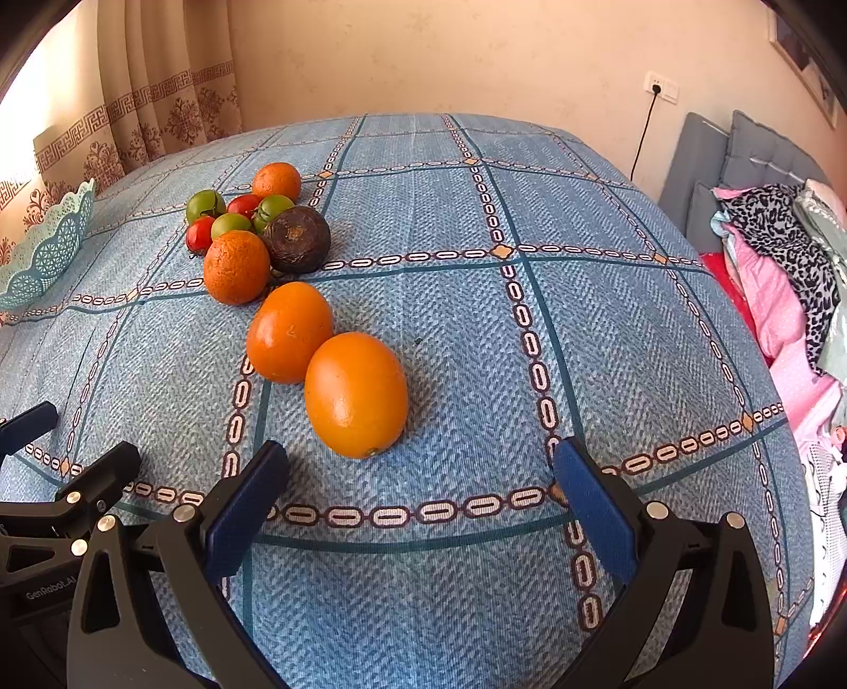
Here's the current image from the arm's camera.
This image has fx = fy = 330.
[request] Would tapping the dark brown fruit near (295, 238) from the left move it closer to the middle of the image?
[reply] Yes
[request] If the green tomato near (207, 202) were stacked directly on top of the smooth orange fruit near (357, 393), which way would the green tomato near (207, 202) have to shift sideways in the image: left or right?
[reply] Right
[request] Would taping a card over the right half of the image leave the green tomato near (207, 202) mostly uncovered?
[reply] Yes
